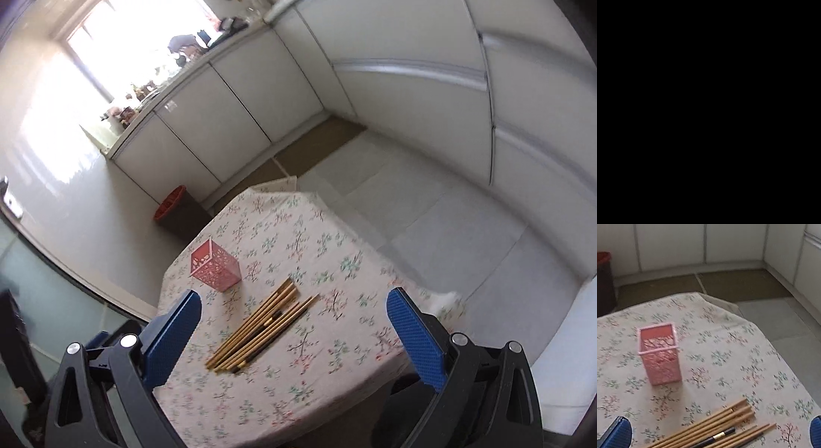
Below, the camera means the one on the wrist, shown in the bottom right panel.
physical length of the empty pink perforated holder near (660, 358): 115 mm
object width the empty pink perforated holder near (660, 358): 65 mm
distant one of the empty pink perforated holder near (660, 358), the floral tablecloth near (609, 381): the floral tablecloth
